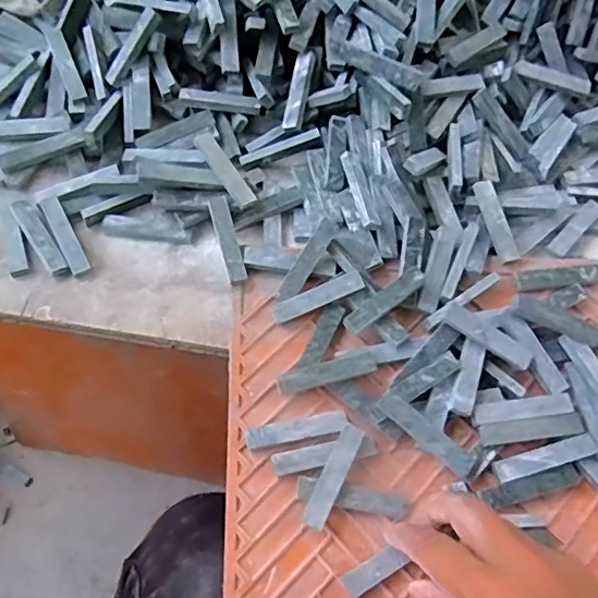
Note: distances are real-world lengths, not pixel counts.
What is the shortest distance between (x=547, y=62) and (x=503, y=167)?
4.63 inches

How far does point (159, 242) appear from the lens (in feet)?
1.385

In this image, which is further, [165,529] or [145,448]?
[145,448]

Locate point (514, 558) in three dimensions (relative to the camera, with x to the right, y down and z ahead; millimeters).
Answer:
(98, 118, 281)

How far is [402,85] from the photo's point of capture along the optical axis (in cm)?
43.9

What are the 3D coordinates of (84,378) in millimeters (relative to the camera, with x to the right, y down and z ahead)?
(-221, 82, 611)

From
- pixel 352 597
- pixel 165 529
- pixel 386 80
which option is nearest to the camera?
pixel 352 597

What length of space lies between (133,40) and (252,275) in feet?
0.655

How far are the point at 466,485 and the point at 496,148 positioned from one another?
0.820 ft

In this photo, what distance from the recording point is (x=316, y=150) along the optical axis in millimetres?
448

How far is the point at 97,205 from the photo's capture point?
414 mm

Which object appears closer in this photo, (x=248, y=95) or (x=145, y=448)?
(x=248, y=95)

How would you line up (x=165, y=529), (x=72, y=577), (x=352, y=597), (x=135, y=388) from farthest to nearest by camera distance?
1. (x=72, y=577)
2. (x=135, y=388)
3. (x=165, y=529)
4. (x=352, y=597)

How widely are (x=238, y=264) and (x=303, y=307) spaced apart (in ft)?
0.174

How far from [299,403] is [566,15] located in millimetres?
378

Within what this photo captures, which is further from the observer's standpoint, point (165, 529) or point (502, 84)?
point (502, 84)

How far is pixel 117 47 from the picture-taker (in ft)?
1.516

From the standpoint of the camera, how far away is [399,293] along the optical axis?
39.8 cm

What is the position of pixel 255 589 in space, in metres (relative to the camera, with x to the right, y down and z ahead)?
(-0.025, 0.163, 0.336)

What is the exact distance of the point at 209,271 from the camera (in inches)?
16.74

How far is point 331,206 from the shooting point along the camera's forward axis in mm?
433

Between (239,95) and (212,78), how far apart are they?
0.125 ft

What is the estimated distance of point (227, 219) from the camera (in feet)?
1.345
